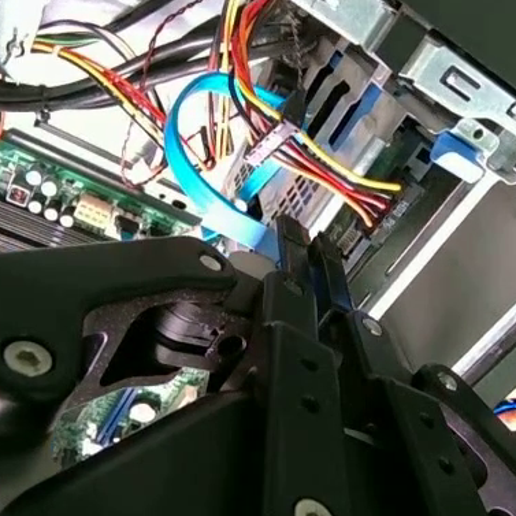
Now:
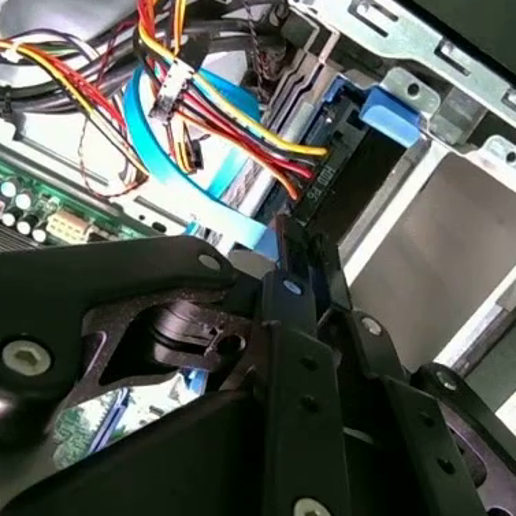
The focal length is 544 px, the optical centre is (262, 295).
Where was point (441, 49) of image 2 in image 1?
[511, 110]
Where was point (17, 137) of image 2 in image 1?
[37, 123]
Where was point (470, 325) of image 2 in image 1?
[504, 319]
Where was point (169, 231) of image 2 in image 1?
[188, 208]
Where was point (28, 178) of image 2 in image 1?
[50, 164]
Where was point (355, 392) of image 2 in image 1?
on the gripper
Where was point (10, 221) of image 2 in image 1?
[37, 208]
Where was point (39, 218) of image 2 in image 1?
[62, 202]
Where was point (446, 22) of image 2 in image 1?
out of view
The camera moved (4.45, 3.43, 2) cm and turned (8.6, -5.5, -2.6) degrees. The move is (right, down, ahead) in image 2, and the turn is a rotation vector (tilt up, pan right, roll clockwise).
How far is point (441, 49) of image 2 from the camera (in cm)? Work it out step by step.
Same point in image 1: (511, 110)
Lens distortion: small
Corrected for the turn = (511, 110) rotated by (-8.6, 5.5, 2.6) degrees = (573, 203)
Shift in y = 203 - 49 = 154 px
Pixels from centre = 203 - 295 = -92 px
Depth = (focal length * move down - pixels from centre * move ahead) / shift = (544 * 3.43 - (-92) * 2) / 154 = (1865.92 - (-184)) / 154 = 2049.92 / 154 = 13.3 cm
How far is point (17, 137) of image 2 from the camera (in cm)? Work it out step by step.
Same point in image 1: (37, 123)
Lens distortion: small
Corrected for the turn = (37, 123) rotated by (-8.6, 5.5, 2.6) degrees = (108, 205)
Shift in x = 108 - 17 = 91 px
Pixels from centre = 108 - 262 = -154 px
Depth = (focal length * move right - pixels from centre * move ahead) / shift = (544 * 4.45 - (-154) * 2) / 91 = (2420.8 - (-308)) / 91 = 2728.8 / 91 = 30.0 cm
